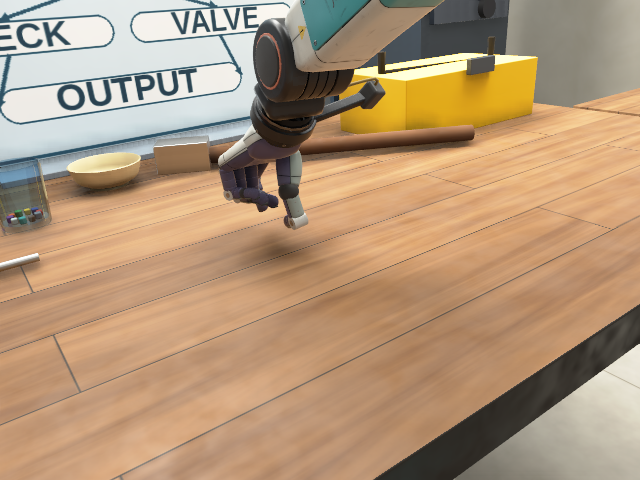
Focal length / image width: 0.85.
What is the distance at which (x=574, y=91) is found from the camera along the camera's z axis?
3.40m

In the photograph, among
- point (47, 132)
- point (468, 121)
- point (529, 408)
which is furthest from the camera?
point (468, 121)

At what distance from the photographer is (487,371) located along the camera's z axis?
1.341 feet

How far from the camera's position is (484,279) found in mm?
537

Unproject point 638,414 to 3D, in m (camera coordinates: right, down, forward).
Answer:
(0.833, 0.456, 1.423)

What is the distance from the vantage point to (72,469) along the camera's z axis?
0.34 m

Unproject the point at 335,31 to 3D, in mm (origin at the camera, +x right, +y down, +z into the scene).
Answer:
(11, -148, 387)

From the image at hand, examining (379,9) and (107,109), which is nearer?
(379,9)

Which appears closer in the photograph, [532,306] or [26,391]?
[26,391]

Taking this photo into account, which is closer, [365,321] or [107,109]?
[365,321]

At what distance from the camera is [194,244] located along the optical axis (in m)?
0.66

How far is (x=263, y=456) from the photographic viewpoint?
0.34m

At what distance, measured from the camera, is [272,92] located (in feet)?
1.56

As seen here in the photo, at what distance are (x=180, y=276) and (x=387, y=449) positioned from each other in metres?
0.32

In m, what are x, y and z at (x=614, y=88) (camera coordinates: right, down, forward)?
(1.727, -0.888, 3.192)

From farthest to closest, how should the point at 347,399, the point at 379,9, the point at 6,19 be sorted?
1. the point at 6,19
2. the point at 347,399
3. the point at 379,9

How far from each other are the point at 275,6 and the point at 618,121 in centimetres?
75.5

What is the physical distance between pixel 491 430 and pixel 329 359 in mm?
130

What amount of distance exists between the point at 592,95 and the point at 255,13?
2.82 m

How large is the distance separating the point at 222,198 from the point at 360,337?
41.2cm

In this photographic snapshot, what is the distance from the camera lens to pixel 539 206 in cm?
70.3

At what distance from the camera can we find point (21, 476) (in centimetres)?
34.1

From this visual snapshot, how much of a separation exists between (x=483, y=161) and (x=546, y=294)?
0.44 m
